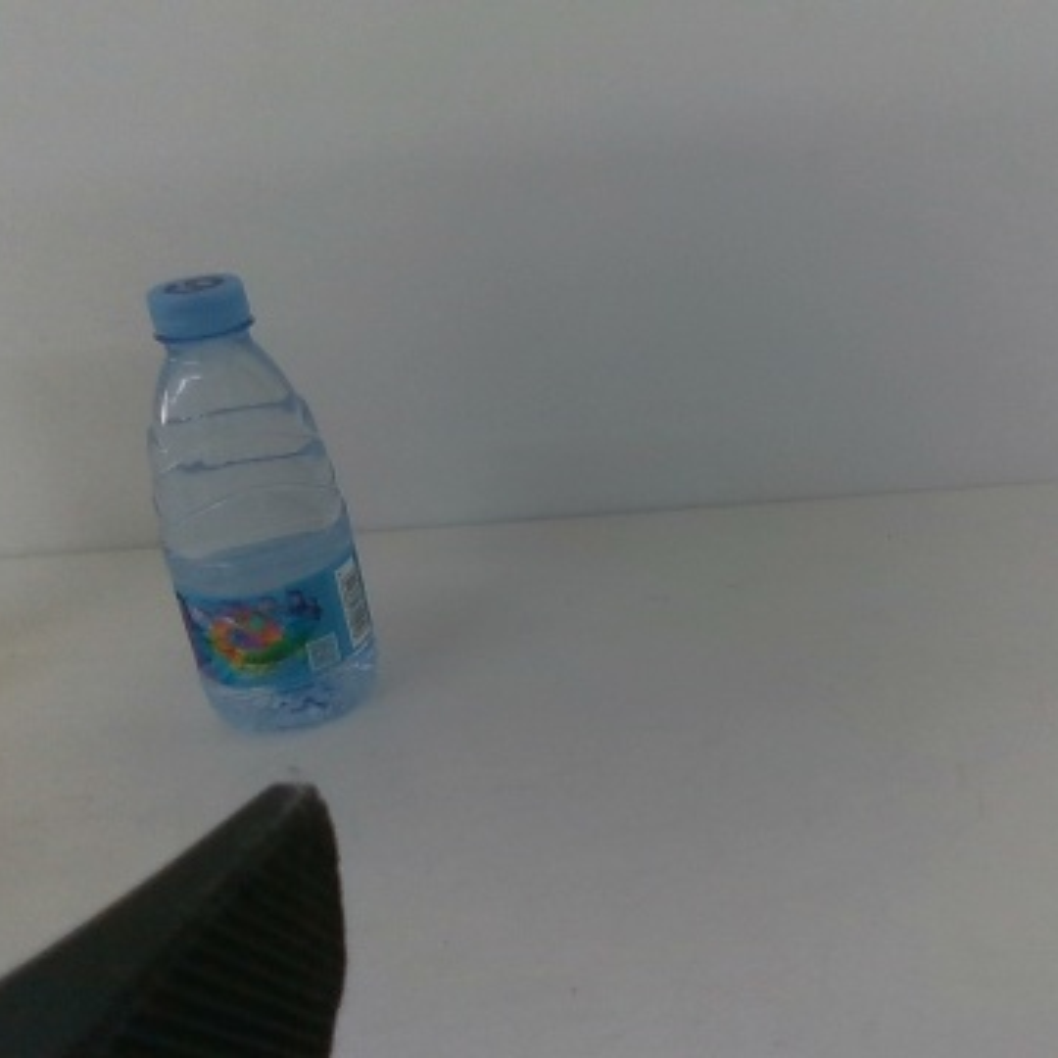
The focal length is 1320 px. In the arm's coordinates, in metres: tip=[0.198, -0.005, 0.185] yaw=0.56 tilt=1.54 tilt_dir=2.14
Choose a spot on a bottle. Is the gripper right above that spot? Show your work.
Bottle: pixel (251, 509)
Going straight down, the gripper lands: below the image
Error right in the image: about -0.166 m
Error up in the image: about 0.343 m
Image right, in the arm's axes = (cos(yaw), sin(yaw)) = (cos(0.56), sin(0.56)) = (0.847, 0.531)
Image up, in the arm's axes = (-sin(yaw), cos(yaw)) = (-0.531, 0.847)
Move = error right * image right + error up * image up = -0.166 * (0.847, 0.531) + 0.343 * (-0.531, 0.847) = (-0.323, 0.202) m
Target = tip + move = (0.198, -0.005) + (-0.323, 0.202) = (-0.125, 0.197) m
Length of the move = sqrt((-0.323)^2 + 0.202^2) = 0.381 m
Lined up (within 0.02 m)? 0.381 >= 0.02, so no
